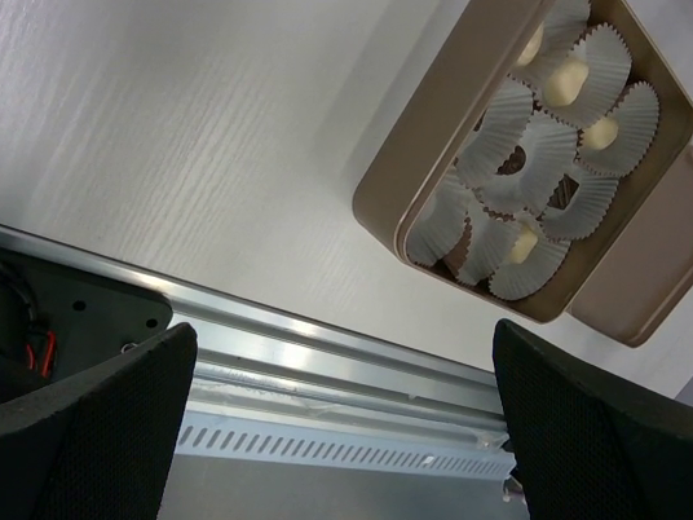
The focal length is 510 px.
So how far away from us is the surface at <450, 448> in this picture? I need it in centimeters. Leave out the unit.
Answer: 51.3
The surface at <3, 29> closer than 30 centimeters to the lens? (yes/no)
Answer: yes
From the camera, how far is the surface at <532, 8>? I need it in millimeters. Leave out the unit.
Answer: 255
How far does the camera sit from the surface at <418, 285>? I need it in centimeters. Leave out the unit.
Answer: 38.7
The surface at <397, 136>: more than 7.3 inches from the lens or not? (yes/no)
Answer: yes
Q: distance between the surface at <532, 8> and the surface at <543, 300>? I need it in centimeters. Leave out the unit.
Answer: 22.4
